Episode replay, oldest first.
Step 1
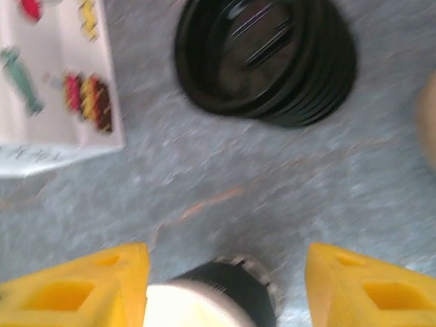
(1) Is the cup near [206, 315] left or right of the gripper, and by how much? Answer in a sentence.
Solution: I need to move sideways to line up with the cup near [206, 315], and the move is 0.009m to the left.
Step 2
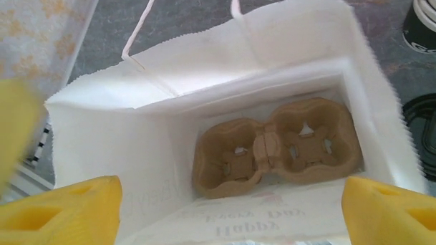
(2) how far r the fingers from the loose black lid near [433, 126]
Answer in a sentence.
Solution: The Euclidean distance from the gripper fingertips to the loose black lid near [433, 126] is 0.295m.
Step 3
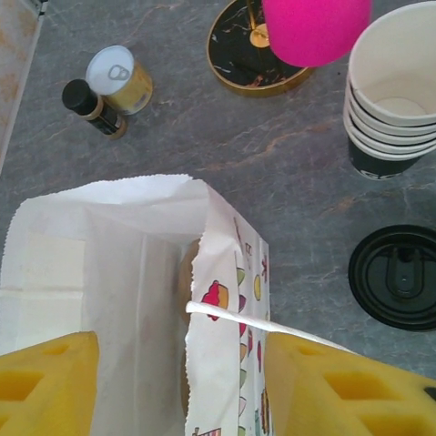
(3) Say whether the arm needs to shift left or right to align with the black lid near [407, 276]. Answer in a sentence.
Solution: Relative to the end effector, the black lid near [407, 276] falls on the right.
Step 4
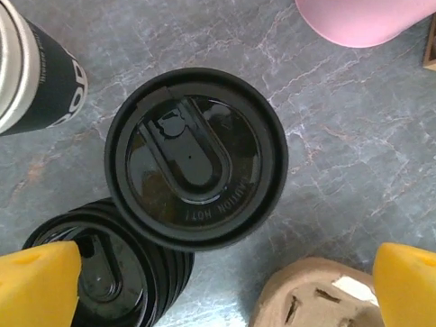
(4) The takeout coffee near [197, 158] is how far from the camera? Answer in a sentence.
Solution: The camera sees the takeout coffee near [197, 158] at a depth of 0.157m.
